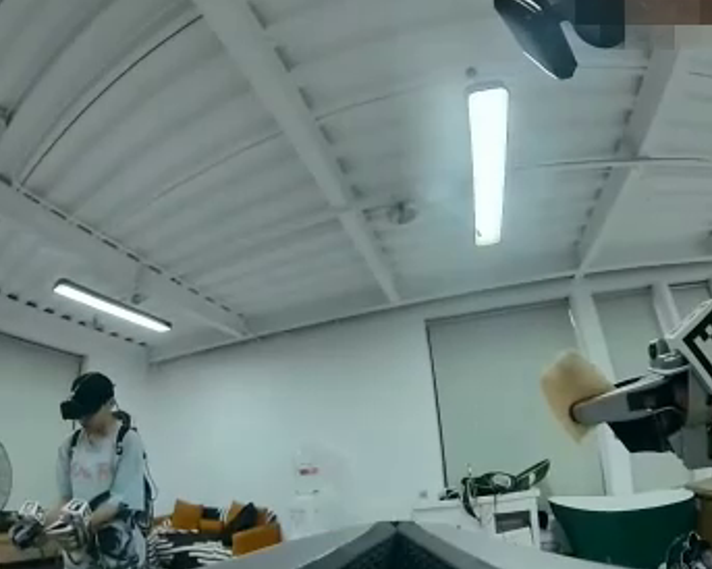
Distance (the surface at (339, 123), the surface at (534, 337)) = 9 feet
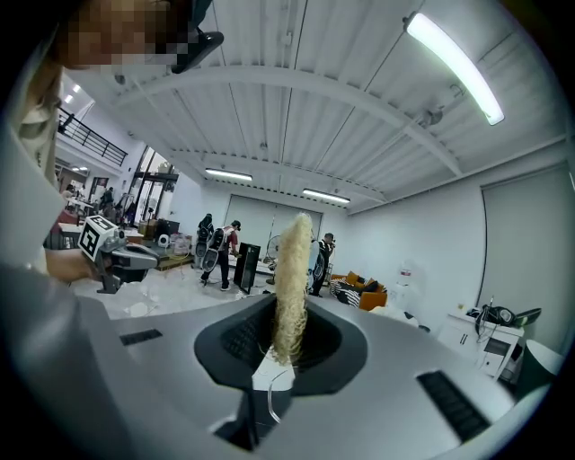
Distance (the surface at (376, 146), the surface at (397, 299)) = 9 feet
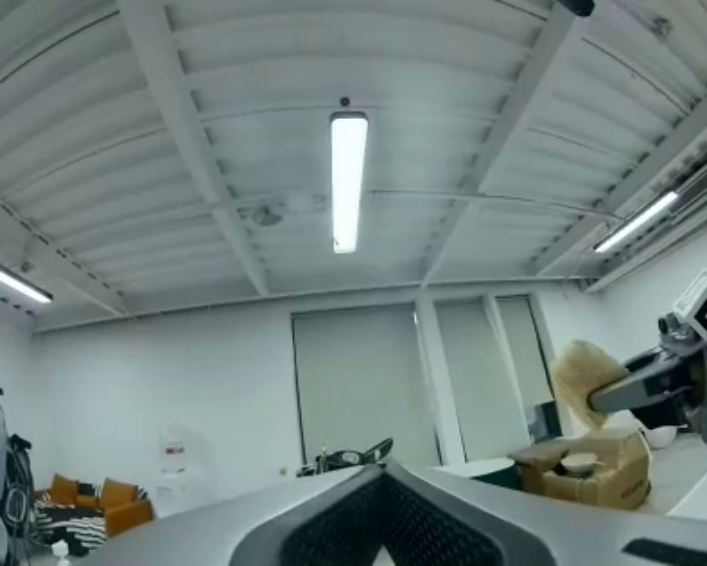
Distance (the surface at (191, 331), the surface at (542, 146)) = 14 feet
